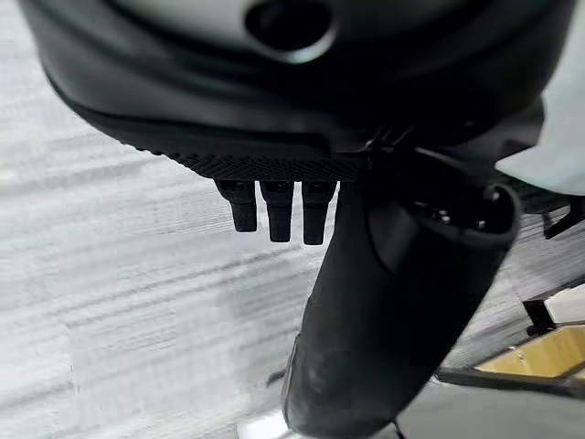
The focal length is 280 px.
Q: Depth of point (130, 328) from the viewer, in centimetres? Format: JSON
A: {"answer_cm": 53.0}
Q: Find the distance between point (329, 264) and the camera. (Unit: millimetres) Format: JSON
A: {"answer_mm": 74}
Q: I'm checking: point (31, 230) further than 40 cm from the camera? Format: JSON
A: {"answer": true}
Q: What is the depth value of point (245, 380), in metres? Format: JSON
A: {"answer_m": 0.535}
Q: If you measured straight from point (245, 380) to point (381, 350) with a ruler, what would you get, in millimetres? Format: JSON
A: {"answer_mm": 550}
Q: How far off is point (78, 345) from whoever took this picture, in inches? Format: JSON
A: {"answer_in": 20.0}
